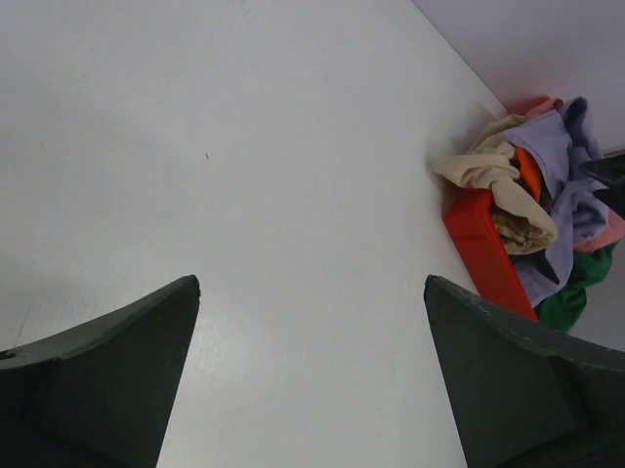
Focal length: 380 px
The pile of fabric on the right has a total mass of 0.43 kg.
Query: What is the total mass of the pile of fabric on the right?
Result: The pile of fabric has a total mass of 0.43 kg.
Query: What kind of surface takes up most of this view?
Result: A plain, pale tabletop
Query: What's the 3D distance the spot at pixel x=603, y=193 to the bin @ x=483, y=249? Answer in a sentence.
Result: distance from the spot at pixel x=603, y=193 to the bin @ x=483, y=249 is roughly 21.0 centimeters
Query: Which is further into the scene, the spot at pixel x=582, y=94 or the spot at pixel x=603, y=193? Answer in a sentence.
Result: Comparing how far the spot at pixel x=582, y=94 and the spot at pixel x=603, y=193 are from the camera, the farther is the spot at pixel x=582, y=94.
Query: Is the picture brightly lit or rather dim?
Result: It is rather dim, with soft, muted light and gentle shadows.
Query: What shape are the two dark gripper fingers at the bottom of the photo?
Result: They are broad, angular wedges that narrow toward their upper tips.
